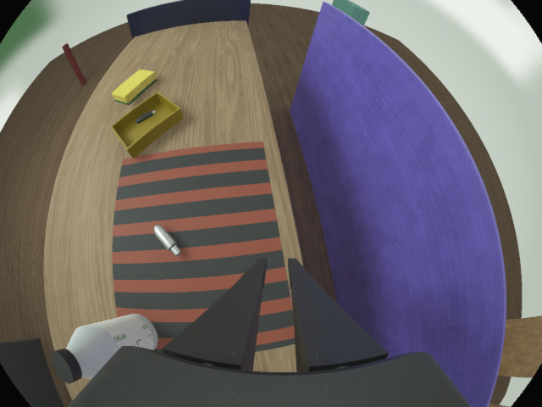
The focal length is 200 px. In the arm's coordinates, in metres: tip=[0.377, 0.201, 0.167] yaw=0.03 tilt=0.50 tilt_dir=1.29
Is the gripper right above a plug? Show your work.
Plug: at (167, 240)
Going straight down, the gripper lands at: (264, 266)
Offset right in the picture ~ -0.134 m
Offset up in the picture ~ 0.022 m
Picture right, in the arm's axes = (cos(yaw), sin(yaw)) = (cos(0.03), sin(0.03)) = (1.000, 0.030)
Picture up, in the arm's axes = (-sin(yaw), cos(yaw)) = (-0.030, 1.000)
Move = offset right * picture right + offset up * picture up = -0.134 * (1.000, 0.030) + 0.022 * (-0.030, 1.000) = (-0.135, 0.018) m
Target = tip + move = (0.377, 0.201) + (-0.135, 0.018) = (0.242, 0.219) m
Distance to move = sqrt((-0.135)**2 + 0.018**2) = 0.136 m
Lined up (within 0.02 m)? 0.136 >= 0.02, so no
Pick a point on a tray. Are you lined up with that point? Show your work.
Tray: at (136, 130)
Going straight down, the gripper lands at: (264, 266)
Offset right in the picture ~ -0.264 m
Offset up in the picture ~ 0.225 m
Picture right, in the arm's axes = (cos(yaw), sin(yaw)) = (cos(0.03), sin(0.03)) = (1.000, 0.030)
Picture up, in the arm's axes = (-sin(yaw), cos(yaw)) = (-0.030, 1.000)
Move = offset right * picture right + offset up * picture up = -0.264 * (1.000, 0.030) + 0.225 * (-0.030, 1.000) = (-0.271, 0.217) m
Target = tip + move = (0.377, 0.201) + (-0.271, 0.217) = (0.106, 0.418) m
Distance to move = sqrt((-0.271)**2 + 0.217**2) = 0.347 m
Lined up (within 0.02 m)? 0.347 >= 0.02, so no
